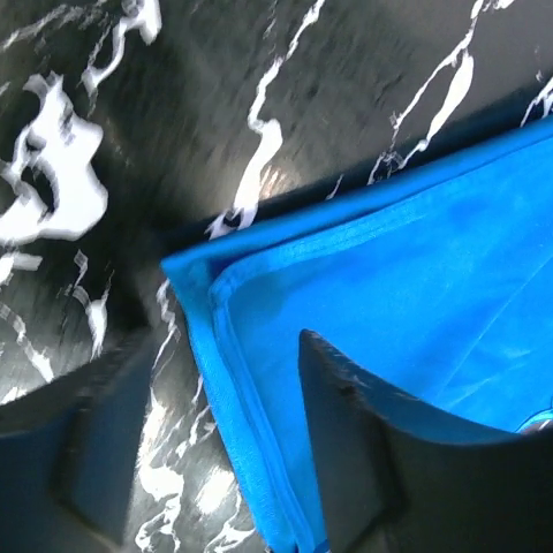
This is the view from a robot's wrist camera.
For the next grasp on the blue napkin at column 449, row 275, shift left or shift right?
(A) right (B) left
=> (A)
